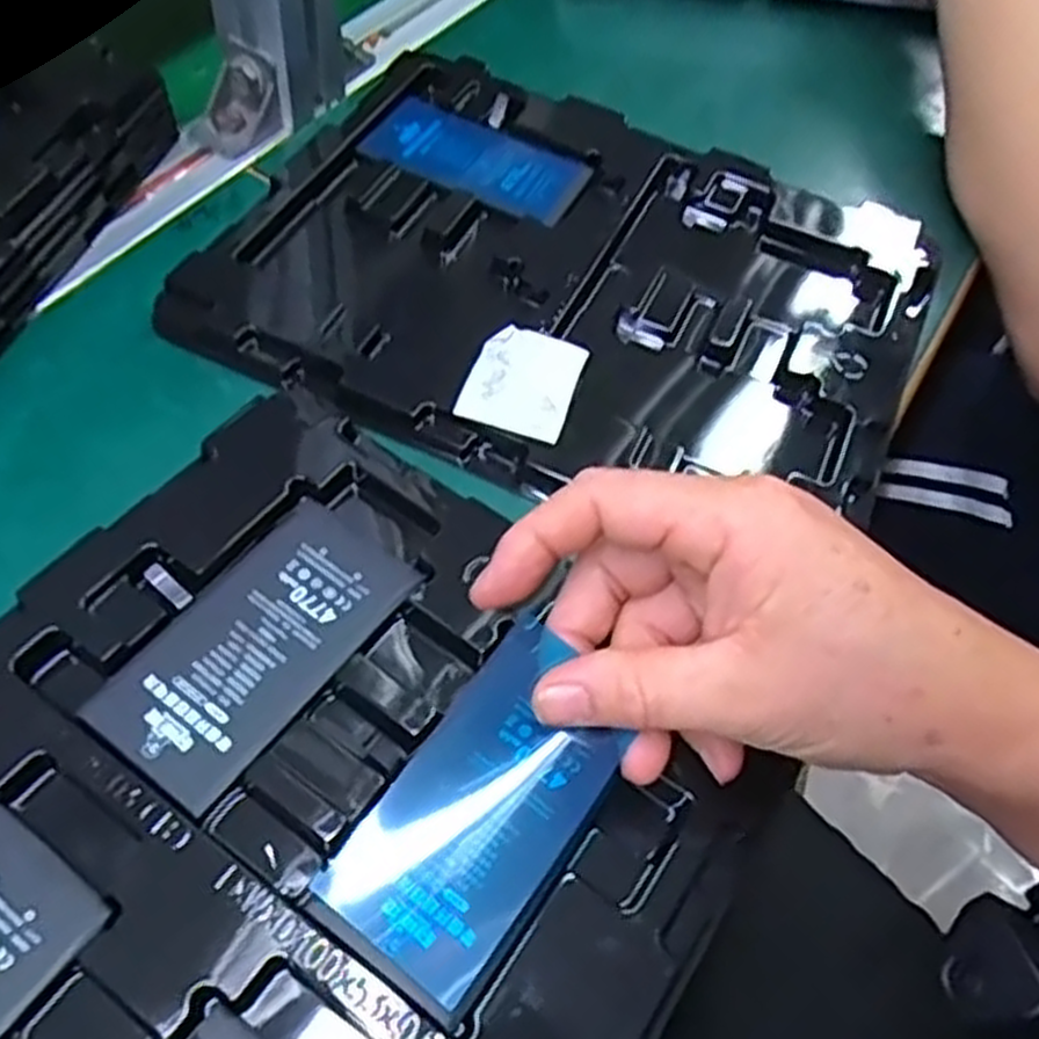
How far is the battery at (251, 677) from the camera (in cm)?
28.5
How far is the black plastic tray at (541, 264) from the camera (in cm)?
38.6
